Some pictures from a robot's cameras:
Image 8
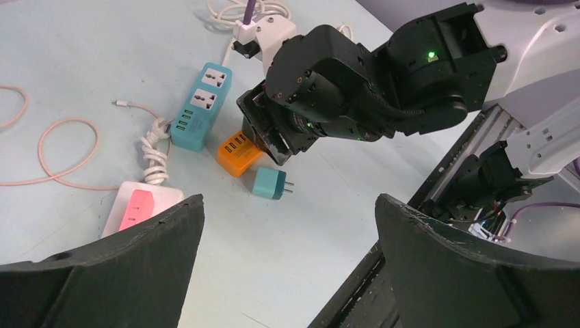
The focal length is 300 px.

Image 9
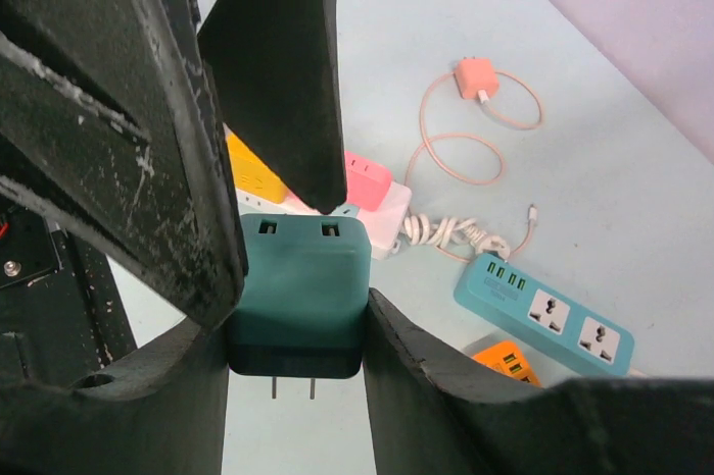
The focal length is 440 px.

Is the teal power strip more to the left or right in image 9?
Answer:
Right
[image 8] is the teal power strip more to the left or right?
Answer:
Left
